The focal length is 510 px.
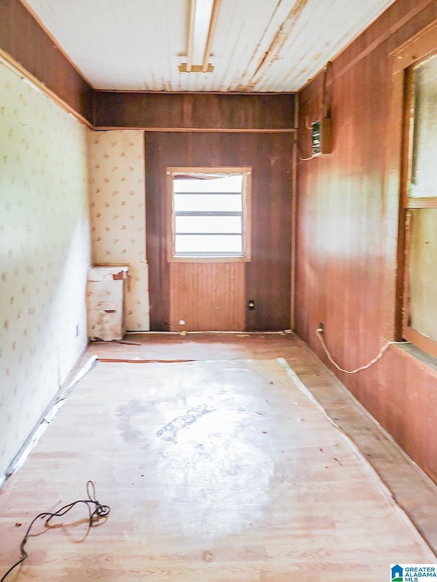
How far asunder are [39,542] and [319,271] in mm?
3392

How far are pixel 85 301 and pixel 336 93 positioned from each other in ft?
10.2

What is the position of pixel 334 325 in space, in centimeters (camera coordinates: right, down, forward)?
(99, 29, 432)

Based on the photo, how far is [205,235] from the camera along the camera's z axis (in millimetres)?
5887

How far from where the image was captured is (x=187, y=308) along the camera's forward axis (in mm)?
5914

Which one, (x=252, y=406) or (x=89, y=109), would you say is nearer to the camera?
(x=252, y=406)

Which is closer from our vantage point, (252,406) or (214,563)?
(214,563)

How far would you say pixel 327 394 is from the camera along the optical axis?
3953 mm

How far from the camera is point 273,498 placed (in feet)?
8.32

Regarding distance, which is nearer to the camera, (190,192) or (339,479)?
(339,479)

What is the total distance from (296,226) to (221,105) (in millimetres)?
1565

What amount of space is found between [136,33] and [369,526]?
11.4ft

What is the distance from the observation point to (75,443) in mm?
3109

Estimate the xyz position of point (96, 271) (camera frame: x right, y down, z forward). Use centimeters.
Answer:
(-129, -21, 540)

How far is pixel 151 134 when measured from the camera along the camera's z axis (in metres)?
5.61

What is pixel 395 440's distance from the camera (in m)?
3.12

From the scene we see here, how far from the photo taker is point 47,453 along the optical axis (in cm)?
298

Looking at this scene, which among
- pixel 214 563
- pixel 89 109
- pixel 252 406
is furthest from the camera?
pixel 89 109

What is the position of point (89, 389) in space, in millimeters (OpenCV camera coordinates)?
(-1017, 777, 4023)

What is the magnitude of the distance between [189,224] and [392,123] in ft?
10.2

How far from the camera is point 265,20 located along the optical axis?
3.42 metres

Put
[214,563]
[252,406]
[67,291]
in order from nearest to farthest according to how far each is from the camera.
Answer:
[214,563]
[252,406]
[67,291]

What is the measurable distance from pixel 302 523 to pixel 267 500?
0.79ft
